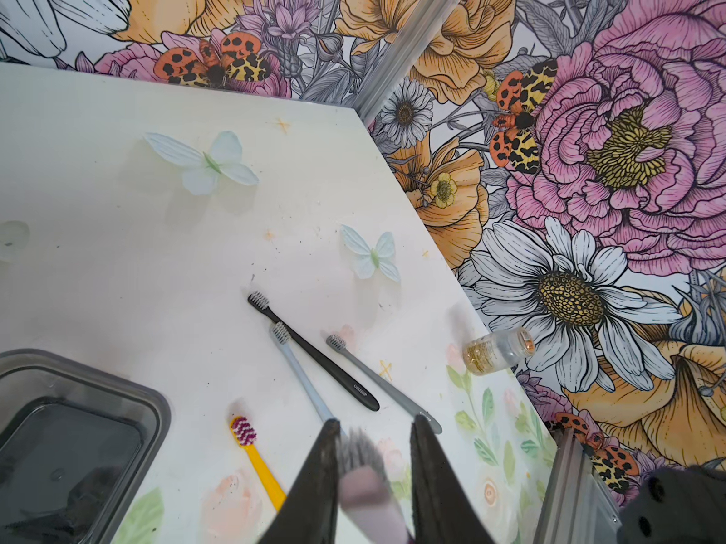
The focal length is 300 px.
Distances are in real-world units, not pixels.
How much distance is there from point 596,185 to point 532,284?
18.2cm

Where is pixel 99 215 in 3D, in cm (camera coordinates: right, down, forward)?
(-23.5, -4.8, 28.5)

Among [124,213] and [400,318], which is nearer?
[124,213]

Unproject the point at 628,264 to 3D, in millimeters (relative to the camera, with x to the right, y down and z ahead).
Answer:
(405, -12, 444)

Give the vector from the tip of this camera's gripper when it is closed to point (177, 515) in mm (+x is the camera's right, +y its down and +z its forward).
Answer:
(-137, 116, 134)

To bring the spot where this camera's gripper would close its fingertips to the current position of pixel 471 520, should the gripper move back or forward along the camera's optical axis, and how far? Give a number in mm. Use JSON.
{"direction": "back", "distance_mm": 36}

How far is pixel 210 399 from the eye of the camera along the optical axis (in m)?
0.272

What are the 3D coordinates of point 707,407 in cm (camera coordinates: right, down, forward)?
(51.0, 18.8, 43.1)

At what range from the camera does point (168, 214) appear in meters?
0.320

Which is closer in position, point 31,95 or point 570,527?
point 31,95

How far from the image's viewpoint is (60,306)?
24.4 cm

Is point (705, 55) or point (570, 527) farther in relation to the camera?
point (570, 527)

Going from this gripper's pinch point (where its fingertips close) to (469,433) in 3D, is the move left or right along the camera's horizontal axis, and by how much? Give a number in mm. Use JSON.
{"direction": "right", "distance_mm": 144}

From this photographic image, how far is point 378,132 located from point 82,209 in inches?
21.29

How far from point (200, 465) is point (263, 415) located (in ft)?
0.185

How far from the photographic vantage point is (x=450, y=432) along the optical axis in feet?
1.323

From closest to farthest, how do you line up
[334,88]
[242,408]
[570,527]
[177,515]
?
[177,515] → [242,408] → [570,527] → [334,88]

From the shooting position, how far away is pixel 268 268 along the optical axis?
359 millimetres

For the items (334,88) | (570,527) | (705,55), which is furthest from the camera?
(334,88)

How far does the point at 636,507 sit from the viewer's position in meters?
0.122

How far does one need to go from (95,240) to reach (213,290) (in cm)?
10.0

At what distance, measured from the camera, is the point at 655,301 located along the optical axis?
43.5 centimetres

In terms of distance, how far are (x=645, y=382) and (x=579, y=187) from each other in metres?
0.314

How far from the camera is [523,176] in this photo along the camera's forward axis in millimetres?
506

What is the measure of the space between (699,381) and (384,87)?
703 mm

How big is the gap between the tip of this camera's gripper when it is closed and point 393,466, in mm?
287

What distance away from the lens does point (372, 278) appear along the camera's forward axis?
446 millimetres
